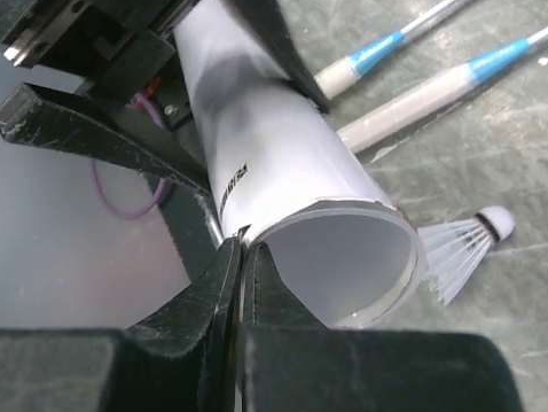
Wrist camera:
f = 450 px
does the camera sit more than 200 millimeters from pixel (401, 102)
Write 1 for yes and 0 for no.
1

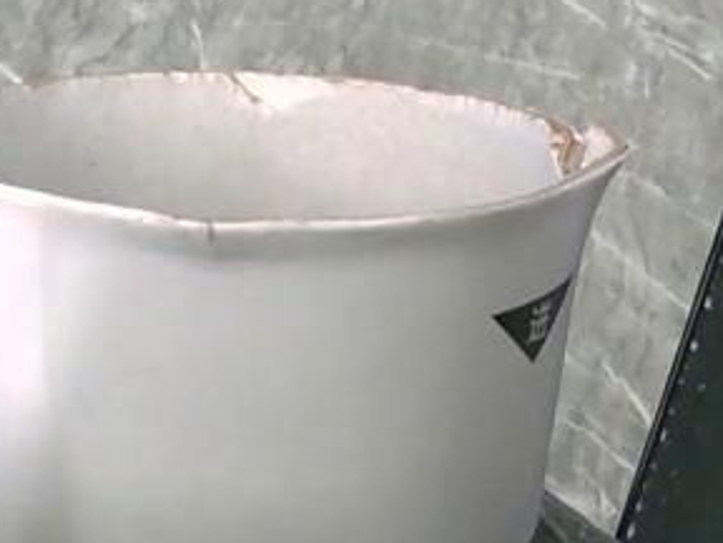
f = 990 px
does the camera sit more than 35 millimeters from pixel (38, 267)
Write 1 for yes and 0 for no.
1

